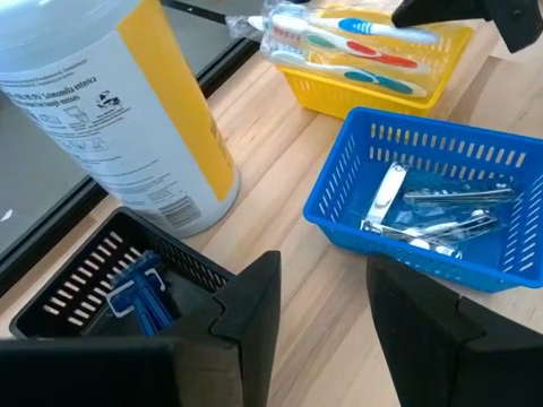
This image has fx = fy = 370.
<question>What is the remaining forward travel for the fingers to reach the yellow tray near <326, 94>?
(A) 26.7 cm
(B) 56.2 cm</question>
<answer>(A) 26.7 cm</answer>
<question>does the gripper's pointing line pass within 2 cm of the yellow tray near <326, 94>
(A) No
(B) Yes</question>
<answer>(A) No</answer>
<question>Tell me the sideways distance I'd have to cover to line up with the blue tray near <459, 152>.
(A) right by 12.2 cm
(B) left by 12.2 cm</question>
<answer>(A) right by 12.2 cm</answer>
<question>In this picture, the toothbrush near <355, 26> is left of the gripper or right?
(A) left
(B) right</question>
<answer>(B) right</answer>
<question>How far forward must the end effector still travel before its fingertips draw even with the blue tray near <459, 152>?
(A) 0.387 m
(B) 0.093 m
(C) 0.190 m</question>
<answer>(C) 0.190 m</answer>
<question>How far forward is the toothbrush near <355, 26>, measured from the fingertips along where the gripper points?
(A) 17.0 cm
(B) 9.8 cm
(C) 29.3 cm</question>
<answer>(C) 29.3 cm</answer>
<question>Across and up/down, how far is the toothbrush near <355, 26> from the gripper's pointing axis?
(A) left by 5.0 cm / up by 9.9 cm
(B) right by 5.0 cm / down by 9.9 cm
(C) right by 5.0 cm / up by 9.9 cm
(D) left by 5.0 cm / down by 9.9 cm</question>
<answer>(C) right by 5.0 cm / up by 9.9 cm</answer>
